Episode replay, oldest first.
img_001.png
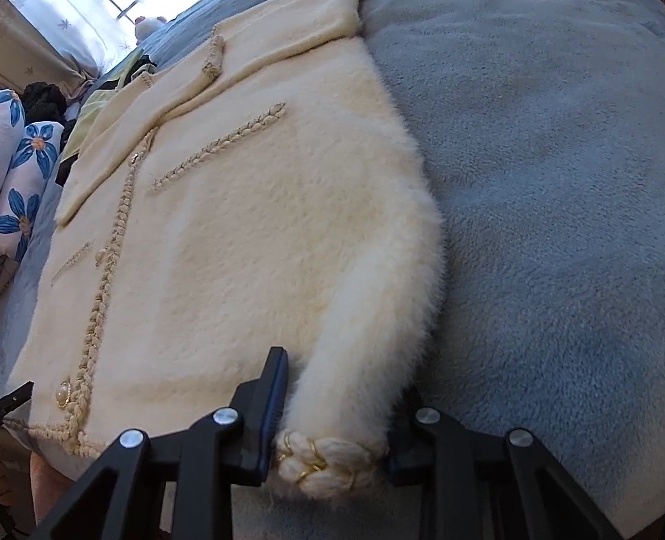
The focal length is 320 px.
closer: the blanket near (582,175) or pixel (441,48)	the blanket near (582,175)
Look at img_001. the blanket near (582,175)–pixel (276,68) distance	26.4 centimetres
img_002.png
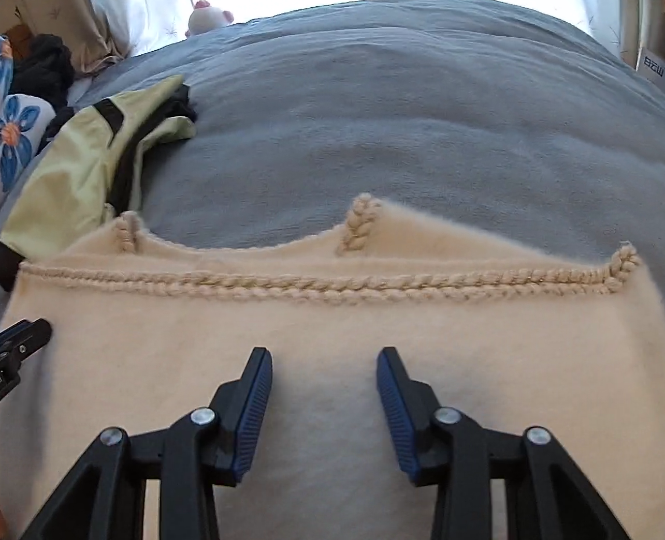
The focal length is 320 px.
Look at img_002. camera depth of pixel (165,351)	13.3 centimetres
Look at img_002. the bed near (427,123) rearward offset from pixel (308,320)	11.9 centimetres
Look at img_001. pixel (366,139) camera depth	15.2 centimetres
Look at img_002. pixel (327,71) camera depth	33.3 centimetres
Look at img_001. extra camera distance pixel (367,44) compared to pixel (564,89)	9.5 centimetres
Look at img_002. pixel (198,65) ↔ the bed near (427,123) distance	48.1 centimetres
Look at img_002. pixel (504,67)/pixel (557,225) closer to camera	pixel (557,225)
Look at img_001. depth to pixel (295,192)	15.4 centimetres
